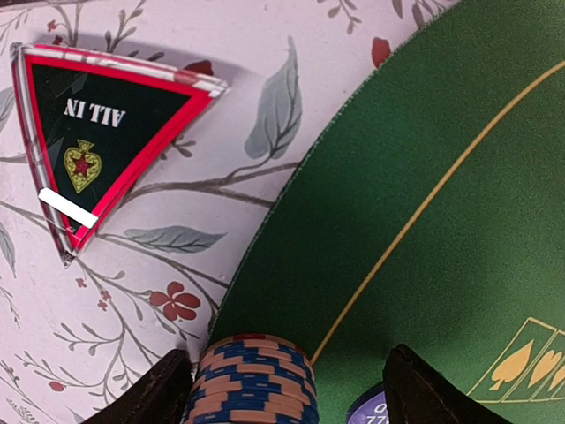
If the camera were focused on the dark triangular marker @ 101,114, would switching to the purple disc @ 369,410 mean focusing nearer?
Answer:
no
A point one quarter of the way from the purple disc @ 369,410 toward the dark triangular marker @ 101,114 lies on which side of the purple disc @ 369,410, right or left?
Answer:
left
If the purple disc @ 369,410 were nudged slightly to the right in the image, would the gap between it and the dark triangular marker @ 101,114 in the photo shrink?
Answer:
no
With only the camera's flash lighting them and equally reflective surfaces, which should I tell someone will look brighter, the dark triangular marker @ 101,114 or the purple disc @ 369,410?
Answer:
the dark triangular marker
